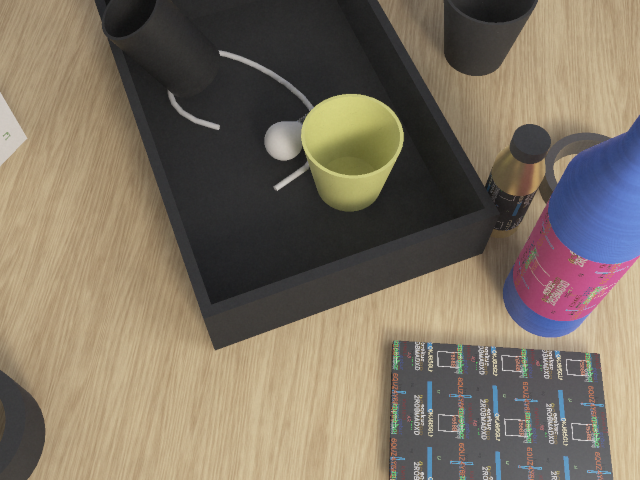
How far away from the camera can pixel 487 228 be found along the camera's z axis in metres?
0.650

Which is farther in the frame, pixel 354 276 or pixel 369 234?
pixel 369 234

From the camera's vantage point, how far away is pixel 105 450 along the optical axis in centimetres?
61.5

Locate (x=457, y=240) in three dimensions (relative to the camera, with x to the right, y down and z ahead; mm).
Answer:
(118, 0, 648)

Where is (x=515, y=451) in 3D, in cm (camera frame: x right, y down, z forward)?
(15.6, 16.9, 60.3)

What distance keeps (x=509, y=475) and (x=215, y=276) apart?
0.301 meters

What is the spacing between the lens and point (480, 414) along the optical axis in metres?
0.616

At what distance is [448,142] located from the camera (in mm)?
666

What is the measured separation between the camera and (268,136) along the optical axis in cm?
71.8

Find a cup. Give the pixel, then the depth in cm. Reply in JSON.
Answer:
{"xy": [351, 149], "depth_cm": 73.2}

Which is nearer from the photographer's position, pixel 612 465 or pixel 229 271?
pixel 612 465

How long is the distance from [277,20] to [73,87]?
229 millimetres

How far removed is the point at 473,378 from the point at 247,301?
200 millimetres

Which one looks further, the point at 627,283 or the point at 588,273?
the point at 627,283

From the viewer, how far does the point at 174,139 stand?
753 mm

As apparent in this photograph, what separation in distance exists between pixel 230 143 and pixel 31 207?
0.200 meters

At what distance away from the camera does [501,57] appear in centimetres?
77.3

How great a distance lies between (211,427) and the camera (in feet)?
2.049
